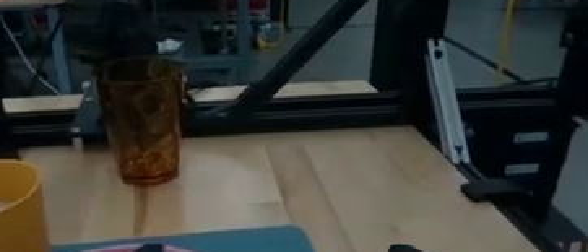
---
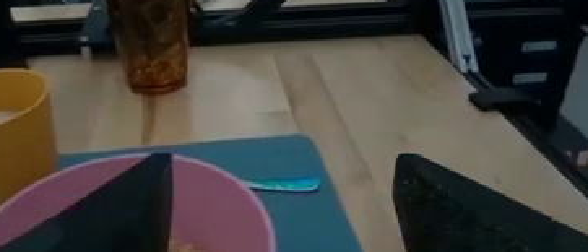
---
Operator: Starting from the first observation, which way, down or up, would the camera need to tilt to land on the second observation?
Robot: down
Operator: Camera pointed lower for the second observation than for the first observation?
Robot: yes
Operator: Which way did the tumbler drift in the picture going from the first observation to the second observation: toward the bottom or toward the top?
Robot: toward the top
